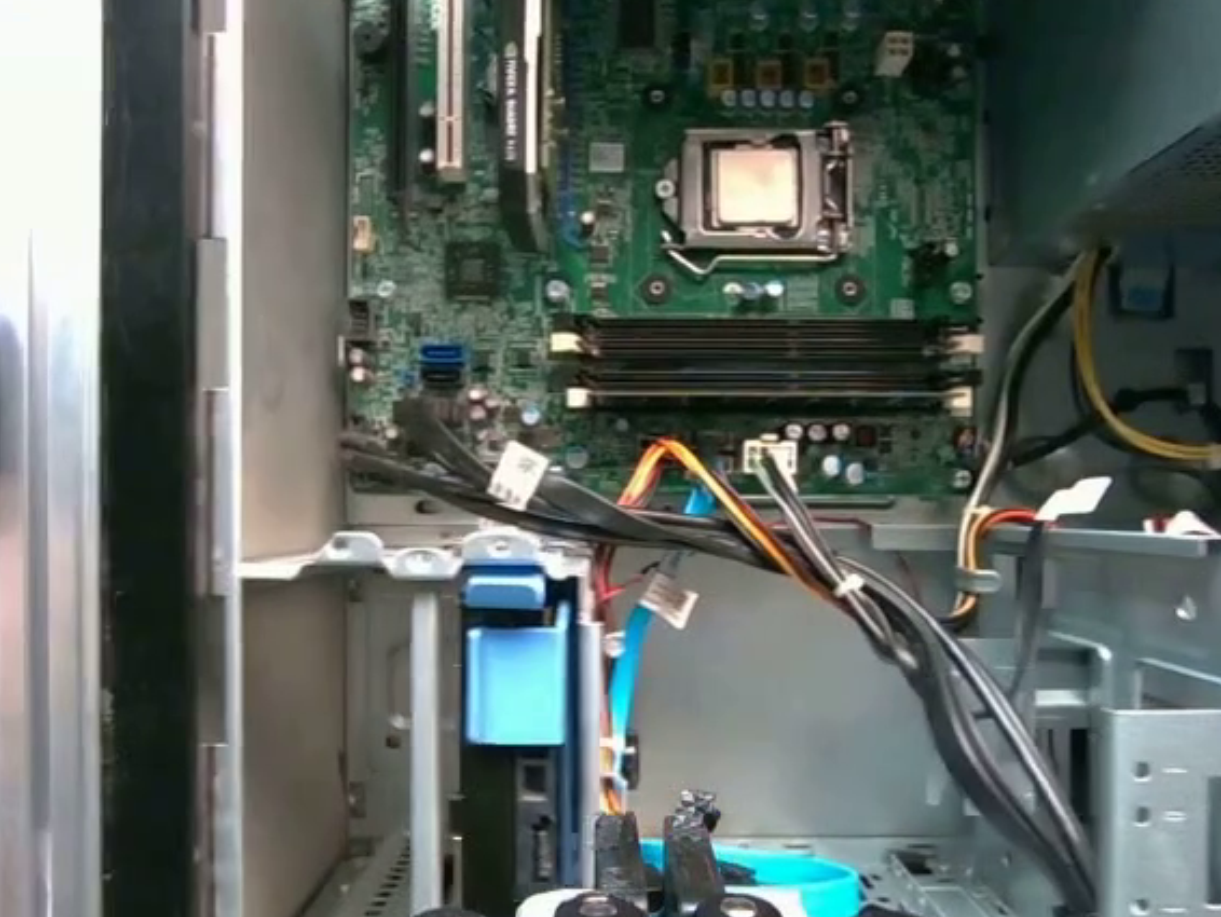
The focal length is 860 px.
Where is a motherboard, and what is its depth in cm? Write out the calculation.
Location: (654, 212)
Edge pixels: (350, 244), (976, 244)
Apparent size = 976 - 350 = 626 px
Physical size ~ 24.2 cm
Depth = focal length * physical size / apparent size = 860 * 24.2 / 626 = 33.2 cm
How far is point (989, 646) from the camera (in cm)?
28.4
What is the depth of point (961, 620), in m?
0.301
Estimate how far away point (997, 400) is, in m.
0.328
